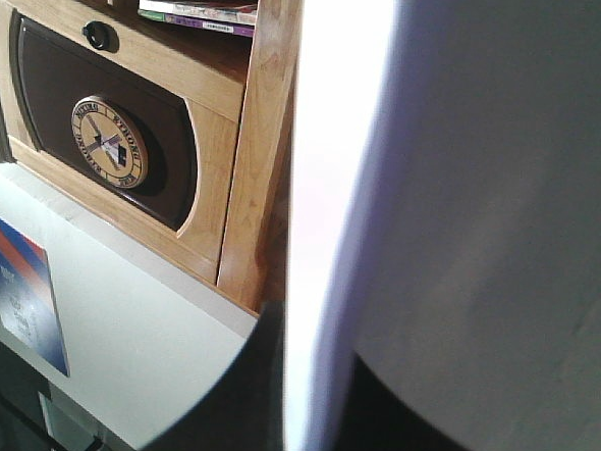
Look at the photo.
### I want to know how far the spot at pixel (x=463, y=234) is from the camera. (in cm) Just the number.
31.5

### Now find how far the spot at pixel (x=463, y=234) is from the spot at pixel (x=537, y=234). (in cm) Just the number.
5.2

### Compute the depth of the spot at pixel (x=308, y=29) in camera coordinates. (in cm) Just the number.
10.4

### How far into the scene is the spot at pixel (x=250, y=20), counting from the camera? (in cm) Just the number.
64.9

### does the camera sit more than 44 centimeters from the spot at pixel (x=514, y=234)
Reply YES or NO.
NO

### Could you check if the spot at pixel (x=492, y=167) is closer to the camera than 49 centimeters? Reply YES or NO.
YES

